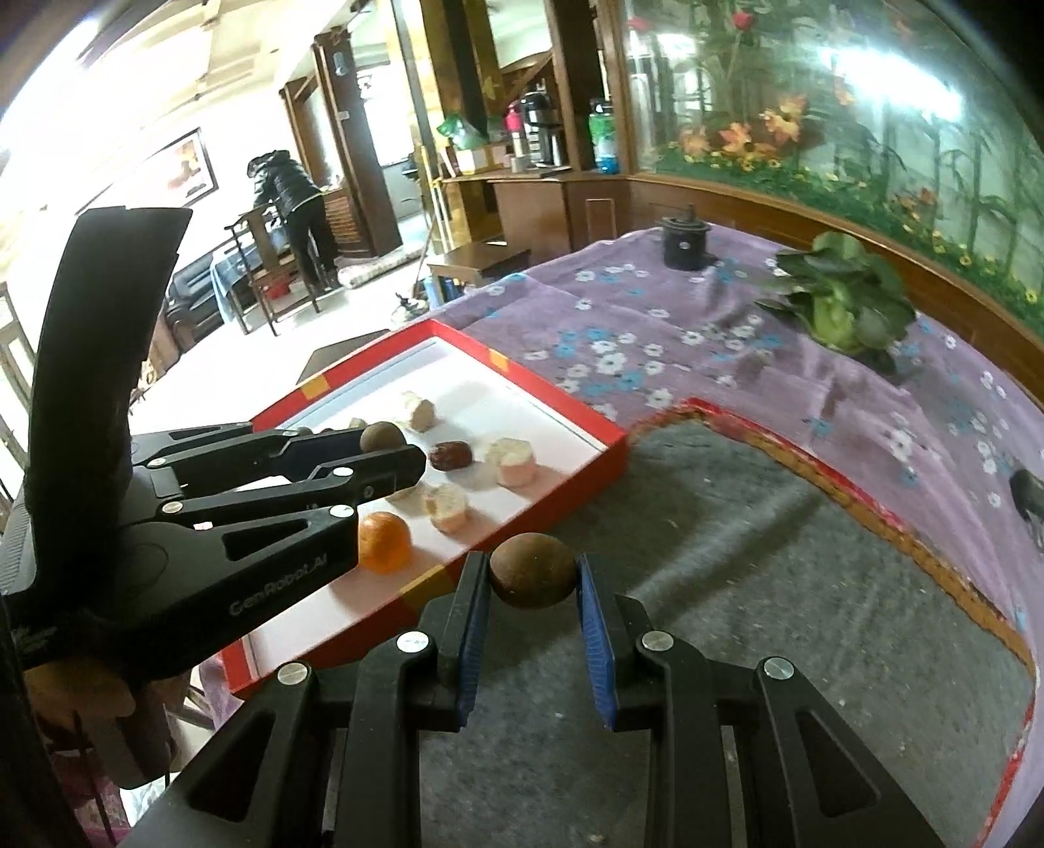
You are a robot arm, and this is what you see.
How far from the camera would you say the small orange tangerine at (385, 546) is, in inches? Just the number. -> 7.7
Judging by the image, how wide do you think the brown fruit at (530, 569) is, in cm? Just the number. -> 2.5
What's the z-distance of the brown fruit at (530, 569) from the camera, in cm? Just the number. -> 11.0
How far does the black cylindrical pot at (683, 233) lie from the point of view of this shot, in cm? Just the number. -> 41.7
